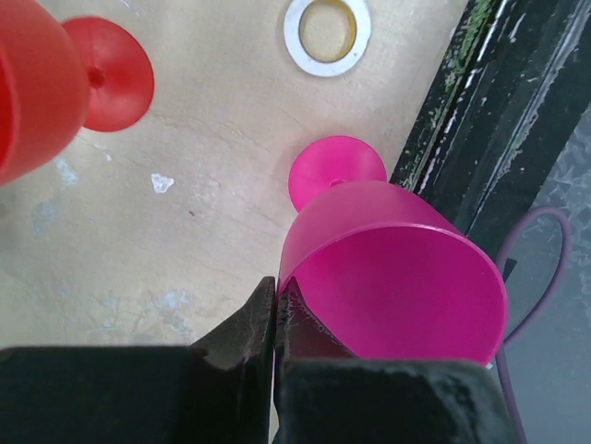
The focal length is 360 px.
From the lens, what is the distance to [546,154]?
31.2 centimetres

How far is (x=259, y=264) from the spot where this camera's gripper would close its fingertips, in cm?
17.9

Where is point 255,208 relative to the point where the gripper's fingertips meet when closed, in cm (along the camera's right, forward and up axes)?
(-3.0, 15.6, 3.9)

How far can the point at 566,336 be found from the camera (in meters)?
0.40

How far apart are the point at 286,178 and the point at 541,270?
10.93 inches

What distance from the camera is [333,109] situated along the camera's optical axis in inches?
11.13

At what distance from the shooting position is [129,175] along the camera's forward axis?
28.0 centimetres

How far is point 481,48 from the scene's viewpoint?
0.909 feet

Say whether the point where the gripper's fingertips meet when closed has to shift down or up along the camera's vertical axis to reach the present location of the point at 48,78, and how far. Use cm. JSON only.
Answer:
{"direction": "up", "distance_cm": 7.6}

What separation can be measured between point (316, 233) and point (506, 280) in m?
0.31

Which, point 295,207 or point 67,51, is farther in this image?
point 295,207

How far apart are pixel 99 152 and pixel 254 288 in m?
0.17

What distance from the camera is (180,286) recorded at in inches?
12.70

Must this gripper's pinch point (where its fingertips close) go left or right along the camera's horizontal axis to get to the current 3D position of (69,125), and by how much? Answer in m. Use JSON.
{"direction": "left", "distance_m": 0.086}

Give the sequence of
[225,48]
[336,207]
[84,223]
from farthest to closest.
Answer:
1. [84,223]
2. [225,48]
3. [336,207]

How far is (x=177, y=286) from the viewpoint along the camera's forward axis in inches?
12.68

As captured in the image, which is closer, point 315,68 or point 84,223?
point 315,68

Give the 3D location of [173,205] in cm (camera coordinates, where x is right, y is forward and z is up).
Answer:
(-10.4, 29.4, 1.6)

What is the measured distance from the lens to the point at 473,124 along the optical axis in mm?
298

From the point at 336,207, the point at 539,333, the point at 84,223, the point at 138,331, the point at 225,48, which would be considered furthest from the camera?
the point at 539,333

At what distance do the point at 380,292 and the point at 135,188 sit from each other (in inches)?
8.24

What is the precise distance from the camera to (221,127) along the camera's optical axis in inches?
10.88

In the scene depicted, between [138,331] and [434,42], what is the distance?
1.164 feet

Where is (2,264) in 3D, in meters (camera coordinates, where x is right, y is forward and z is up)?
(-0.246, 0.293, -0.032)

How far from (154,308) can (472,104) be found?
12.88 inches

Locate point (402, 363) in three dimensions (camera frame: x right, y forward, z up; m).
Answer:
(0.010, 0.034, -0.013)

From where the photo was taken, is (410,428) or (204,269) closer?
(410,428)
